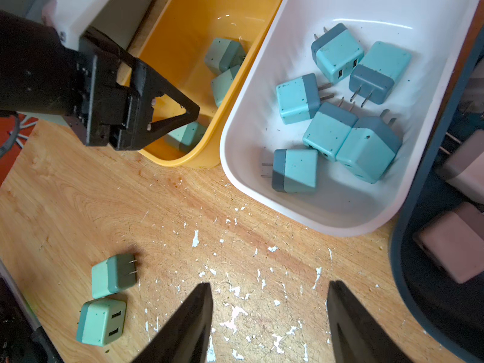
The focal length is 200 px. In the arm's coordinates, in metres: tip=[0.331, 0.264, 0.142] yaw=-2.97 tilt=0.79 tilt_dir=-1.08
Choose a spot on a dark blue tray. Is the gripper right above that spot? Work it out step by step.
Dark blue tray: at (468, 315)
Spot straight below the gripper: (307, 263)
Error right in the image ≈ 0.128 m
Error up in the image ≈ -0.031 m
Image right, in the arm's axes = (cos(yaw), sin(yaw)) = (cos(-2.97), sin(-2.97)) = (-0.985, -0.171)
Image up, in the arm's axes = (-sin(yaw), cos(yaw)) = (0.171, -0.985)
Move = error right · image right + error up · image up = 0.128 · (-0.985, -0.171) + (-0.031) · (0.171, -0.985) = (-0.131, 0.009) m
Target = tip + move = (0.331, 0.264) + (-0.131, 0.009) = (0.200, 0.273) m
Distance to move = √((-0.131)² + 0.009²) = 0.131 m
Lined up (within 0.02 m)? 0.131 ≥ 0.02, so no
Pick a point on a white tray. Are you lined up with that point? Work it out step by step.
White tray: at (351, 206)
Spot straight below the gripper: (307, 263)
Error right in the image ≈ 0.048 m
Error up in the image ≈ 0.054 m
Image right, in the arm's axes = (cos(yaw), sin(yaw)) = (cos(-2.97), sin(-2.97)) = (-0.985, -0.171)
Image up, in the arm's axes = (-sin(yaw), cos(yaw)) = (0.171, -0.985)
Move = error right · image right + error up · image up = 0.048 · (-0.985, -0.171) + 0.054 · (0.171, -0.985) = (-0.038, -0.061) m
Target = tip + move = (0.331, 0.264) + (-0.038, -0.061) = (0.293, 0.203) m
Distance to move = √((-0.038)² + (-0.061)²) = 0.072 m
Lined up (within 0.02 m)? 0.072 ≥ 0.02, so no
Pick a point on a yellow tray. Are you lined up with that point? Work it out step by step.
Yellow tray: at (191, 23)
Spot straight below the gripper: (307, 263)
Error right in the image ≈ -0.155 m
Error up in the image ≈ 0.315 m
Image right, in the arm's axes = (cos(yaw), sin(yaw)) = (cos(-2.97), sin(-2.97)) = (-0.985, -0.171)
Image up, in the arm's axes = (-sin(yaw), cos(yaw)) = (0.171, -0.985)
Move = error right · image right + error up · image up = -0.155 · (-0.985, -0.171) + 0.315 · (0.171, -0.985) = (0.207, -0.284) m
Target = tip + move = (0.331, 0.264) + (0.207, -0.284) = (0.538, -0.020) m
Distance to move = √(0.207² + (-0.284)²) = 0.351 m
Lined up (within 0.02 m)? 0.351 ≥ 0.02, so no
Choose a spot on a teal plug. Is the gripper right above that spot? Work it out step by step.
Teal plug: at (115, 271)
Spot straight below the gripper: (307, 263)
Error right in the image ≈ -0.234 m
Error up in the image ≈ -0.015 m
Image right, in the arm's axes = (cos(yaw), sin(yaw)) = (cos(-2.97), sin(-2.97)) = (-0.985, -0.171)
Image up, in the arm's axes = (-sin(yaw), cos(yaw)) = (0.171, -0.985)
Move = error right · image right + error up · image up = -0.234 · (-0.985, -0.171) + (-0.015) · (0.171, -0.985) = (0.228, 0.055) m
Target = tip + move = (0.331, 0.264) + (0.228, 0.055) = (0.559, 0.319) m
Distance to move = √(0.228² + 0.055²) = 0.235 m
Lined up (within 0.02 m)? 0.235 ≥ 0.02, so no
